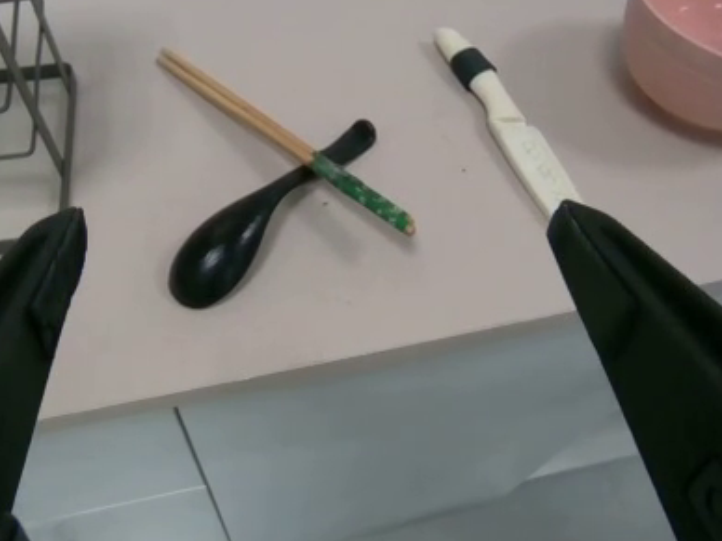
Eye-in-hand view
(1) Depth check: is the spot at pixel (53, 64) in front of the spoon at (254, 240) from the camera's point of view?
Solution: Nope.
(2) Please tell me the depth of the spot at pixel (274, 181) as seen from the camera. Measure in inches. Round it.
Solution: Around 13 inches.
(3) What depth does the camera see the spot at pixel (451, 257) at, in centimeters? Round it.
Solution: Around 34 centimeters.
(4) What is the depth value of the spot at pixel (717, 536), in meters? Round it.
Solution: Around 0.09 meters.
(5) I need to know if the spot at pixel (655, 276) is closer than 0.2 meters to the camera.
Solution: Yep.
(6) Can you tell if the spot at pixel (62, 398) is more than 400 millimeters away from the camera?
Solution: Nope.
